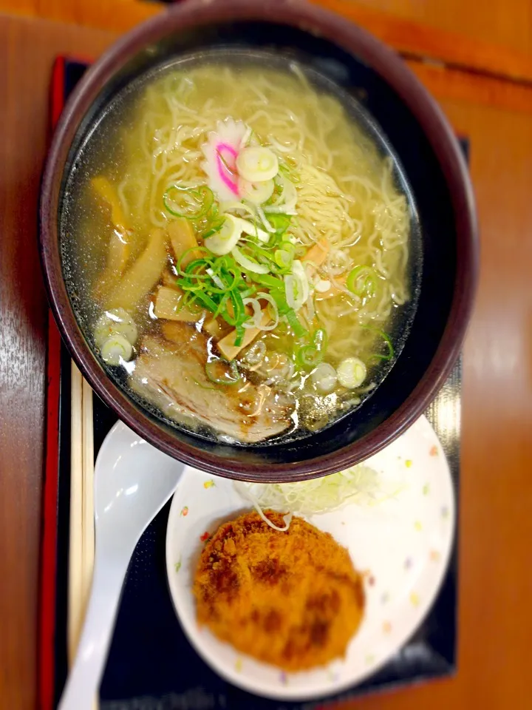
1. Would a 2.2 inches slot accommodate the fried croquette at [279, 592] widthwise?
Nope.
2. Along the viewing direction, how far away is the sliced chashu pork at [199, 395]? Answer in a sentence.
The camera is separated from the sliced chashu pork at [199, 395] by 14.5 inches.
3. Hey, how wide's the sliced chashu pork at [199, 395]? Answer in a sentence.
The sliced chashu pork at [199, 395] is roughly 1.7 inches across.
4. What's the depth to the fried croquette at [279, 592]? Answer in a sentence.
From the viewpoint of this photo, the fried croquette at [279, 592] is 16.2 inches away.
